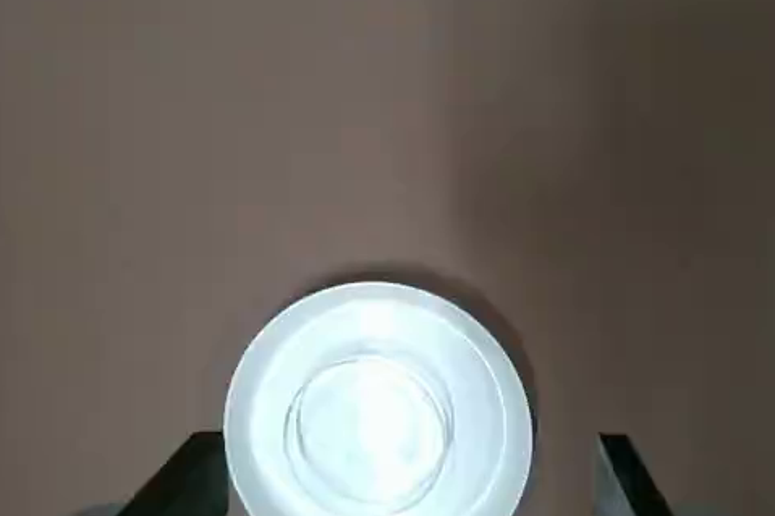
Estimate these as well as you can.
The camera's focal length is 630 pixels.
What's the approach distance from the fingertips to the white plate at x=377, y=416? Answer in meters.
0.223
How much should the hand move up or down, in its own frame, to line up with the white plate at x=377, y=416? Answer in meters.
down by 0.088
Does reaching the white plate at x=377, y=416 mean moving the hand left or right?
left
